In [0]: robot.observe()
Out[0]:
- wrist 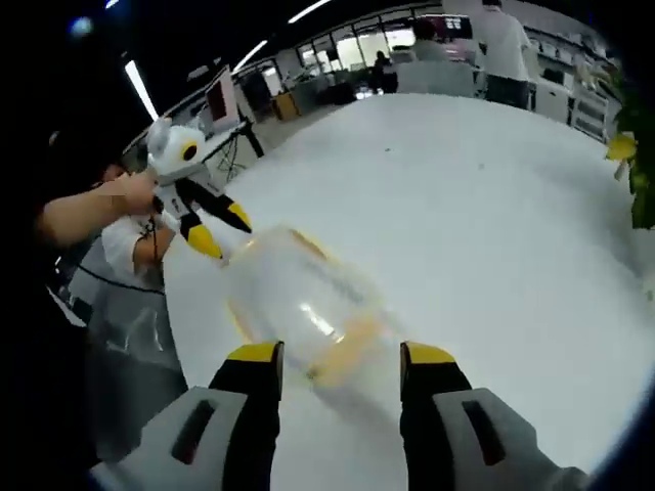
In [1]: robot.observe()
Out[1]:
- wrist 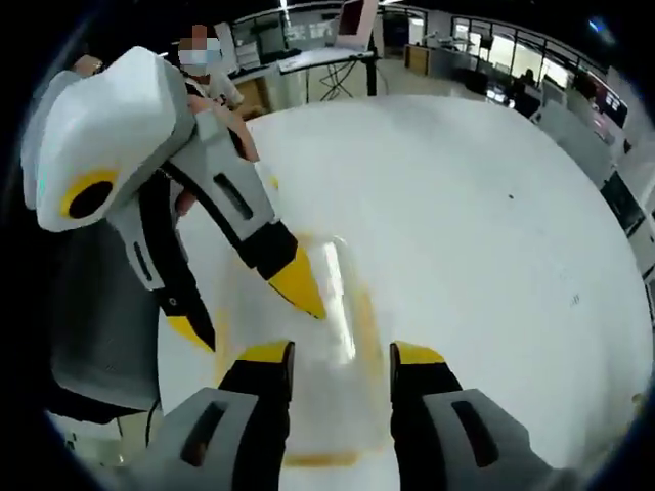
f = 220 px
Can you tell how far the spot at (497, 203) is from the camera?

27.5 cm

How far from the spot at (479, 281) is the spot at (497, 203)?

16.0 cm

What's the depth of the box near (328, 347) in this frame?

19.8 cm

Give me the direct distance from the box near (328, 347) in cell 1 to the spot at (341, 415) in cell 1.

7.2 cm

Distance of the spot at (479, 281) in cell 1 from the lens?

21.3 cm

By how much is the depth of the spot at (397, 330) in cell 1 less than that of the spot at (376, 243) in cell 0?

9.2 cm

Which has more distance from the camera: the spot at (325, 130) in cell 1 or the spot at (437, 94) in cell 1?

The spot at (437, 94) in cell 1

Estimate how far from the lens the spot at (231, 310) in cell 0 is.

30.1 cm

